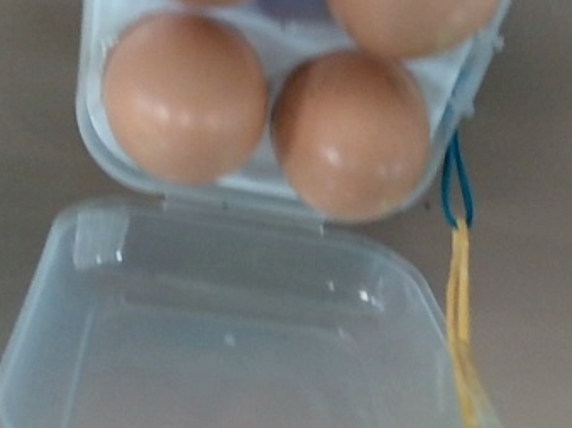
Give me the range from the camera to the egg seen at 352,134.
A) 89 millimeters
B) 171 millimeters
B) 171 millimeters
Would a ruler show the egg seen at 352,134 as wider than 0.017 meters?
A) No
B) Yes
B) Yes
